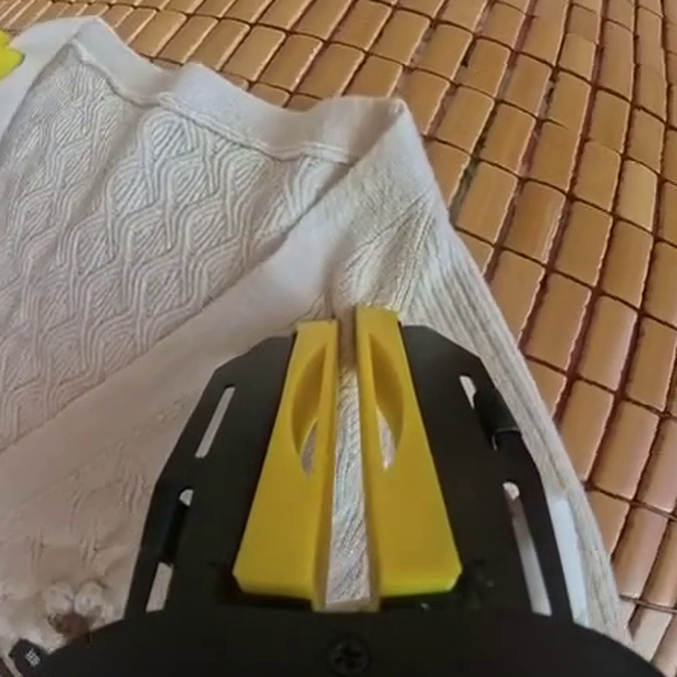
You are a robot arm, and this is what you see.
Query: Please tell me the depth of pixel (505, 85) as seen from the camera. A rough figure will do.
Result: 18 centimeters
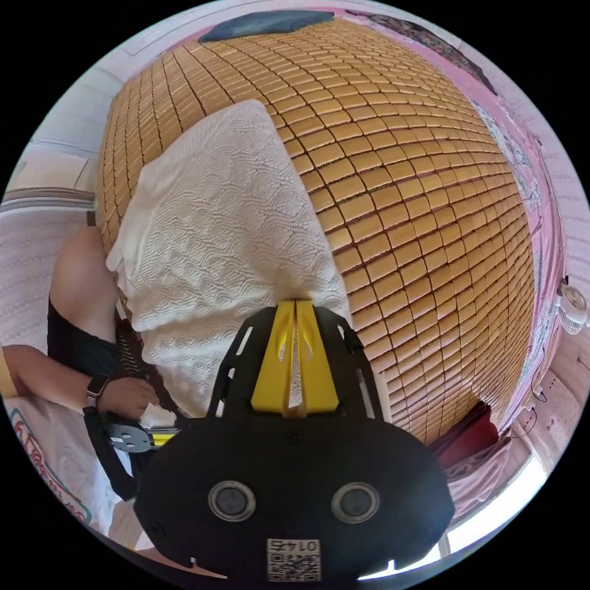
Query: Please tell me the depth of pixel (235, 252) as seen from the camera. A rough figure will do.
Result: 11 centimeters
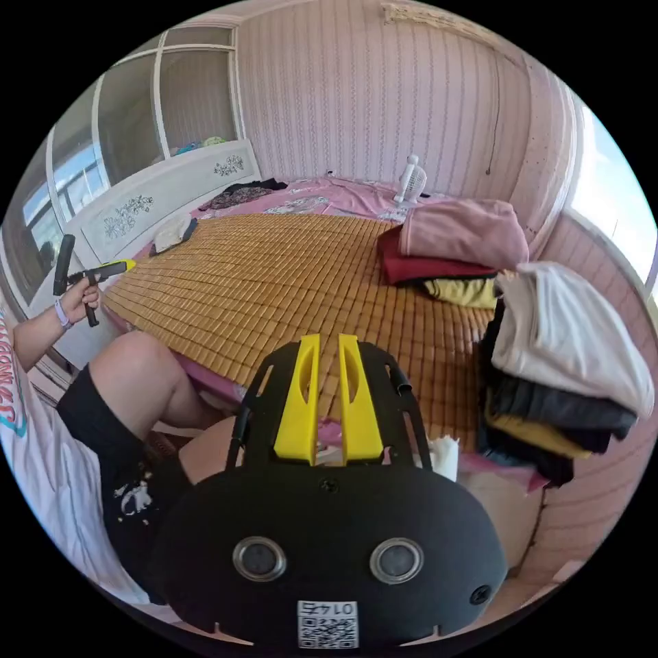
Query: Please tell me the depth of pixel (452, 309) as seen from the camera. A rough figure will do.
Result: 41 centimeters
